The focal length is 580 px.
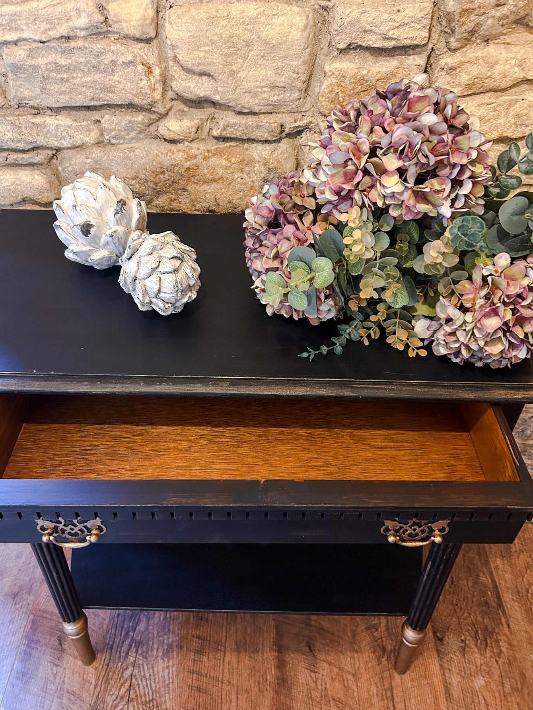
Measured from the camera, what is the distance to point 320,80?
1.09m

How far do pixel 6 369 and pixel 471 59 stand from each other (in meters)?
0.96

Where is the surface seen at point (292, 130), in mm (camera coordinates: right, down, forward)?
(53, -447, 1157)

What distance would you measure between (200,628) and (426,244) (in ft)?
3.33

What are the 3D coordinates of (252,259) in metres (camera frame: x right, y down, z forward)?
(-0.02, -0.16, 0.97)

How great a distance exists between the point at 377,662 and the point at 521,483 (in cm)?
69

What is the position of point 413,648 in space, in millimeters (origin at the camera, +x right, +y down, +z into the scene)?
(304, 607, 1198)

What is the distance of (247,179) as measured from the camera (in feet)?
3.98

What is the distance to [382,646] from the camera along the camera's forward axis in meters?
1.33

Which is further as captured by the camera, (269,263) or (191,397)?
(191,397)

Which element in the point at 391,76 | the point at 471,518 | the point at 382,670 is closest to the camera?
the point at 471,518

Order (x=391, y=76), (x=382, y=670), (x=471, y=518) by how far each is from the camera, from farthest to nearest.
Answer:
(x=382, y=670) → (x=391, y=76) → (x=471, y=518)

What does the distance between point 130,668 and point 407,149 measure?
1.19m

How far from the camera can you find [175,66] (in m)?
1.08

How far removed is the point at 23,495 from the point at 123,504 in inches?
5.5

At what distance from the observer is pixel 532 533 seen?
159cm

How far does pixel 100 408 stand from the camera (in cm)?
108

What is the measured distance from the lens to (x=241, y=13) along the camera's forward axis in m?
1.01

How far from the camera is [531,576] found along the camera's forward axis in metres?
1.48

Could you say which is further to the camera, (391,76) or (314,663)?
(314,663)

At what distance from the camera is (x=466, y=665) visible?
1.30 m

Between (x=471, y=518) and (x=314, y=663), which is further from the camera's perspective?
(x=314, y=663)

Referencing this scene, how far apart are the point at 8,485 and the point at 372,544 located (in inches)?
31.0
